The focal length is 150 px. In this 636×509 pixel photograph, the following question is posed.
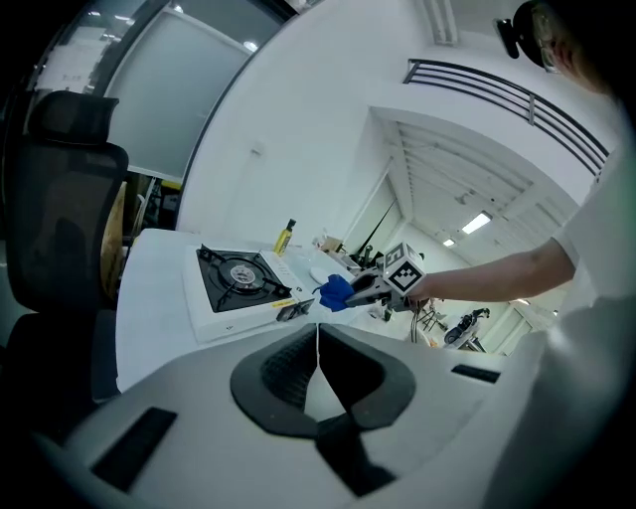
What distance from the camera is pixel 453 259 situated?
398.5 centimetres

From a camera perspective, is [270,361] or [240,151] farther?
[240,151]

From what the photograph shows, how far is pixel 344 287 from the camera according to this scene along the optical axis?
365 mm

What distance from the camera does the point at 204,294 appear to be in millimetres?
263

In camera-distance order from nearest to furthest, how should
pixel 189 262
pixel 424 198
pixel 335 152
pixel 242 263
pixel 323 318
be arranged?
pixel 189 262 < pixel 242 263 < pixel 323 318 < pixel 335 152 < pixel 424 198

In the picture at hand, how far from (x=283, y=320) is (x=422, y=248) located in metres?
5.670

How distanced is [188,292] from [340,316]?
523 mm

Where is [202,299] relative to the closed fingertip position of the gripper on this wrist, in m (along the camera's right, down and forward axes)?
(-0.234, 0.043, 0.142)

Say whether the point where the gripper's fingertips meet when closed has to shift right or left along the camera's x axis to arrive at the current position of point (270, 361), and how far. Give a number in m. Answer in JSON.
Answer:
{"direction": "left", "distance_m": 0.029}

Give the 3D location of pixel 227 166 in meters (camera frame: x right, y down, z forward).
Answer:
(-0.630, -0.614, 0.899)

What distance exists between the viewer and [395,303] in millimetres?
303

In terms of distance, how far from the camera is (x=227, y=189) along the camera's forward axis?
995 millimetres

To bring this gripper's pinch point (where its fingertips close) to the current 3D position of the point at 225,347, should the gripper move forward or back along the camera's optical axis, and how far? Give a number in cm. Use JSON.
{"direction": "back", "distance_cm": 4.4}

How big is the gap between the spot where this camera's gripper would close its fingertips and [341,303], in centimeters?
27.1

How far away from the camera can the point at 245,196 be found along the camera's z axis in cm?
112.8

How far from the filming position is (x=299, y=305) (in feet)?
1.354

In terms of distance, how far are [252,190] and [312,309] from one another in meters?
1.070

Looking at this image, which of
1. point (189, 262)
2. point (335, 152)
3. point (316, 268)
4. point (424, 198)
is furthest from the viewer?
point (424, 198)

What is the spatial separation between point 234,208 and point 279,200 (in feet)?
1.420

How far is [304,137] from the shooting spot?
112.6 cm

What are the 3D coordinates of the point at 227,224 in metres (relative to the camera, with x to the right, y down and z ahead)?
(-0.743, -0.236, 1.151)

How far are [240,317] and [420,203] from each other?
489.8 cm

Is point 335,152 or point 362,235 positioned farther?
point 362,235

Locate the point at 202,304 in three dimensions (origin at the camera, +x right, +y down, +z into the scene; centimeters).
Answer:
(-22.1, 10.3, 24.4)

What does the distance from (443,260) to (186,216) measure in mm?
6241

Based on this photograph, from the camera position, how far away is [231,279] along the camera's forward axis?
341mm

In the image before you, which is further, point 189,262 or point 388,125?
point 388,125
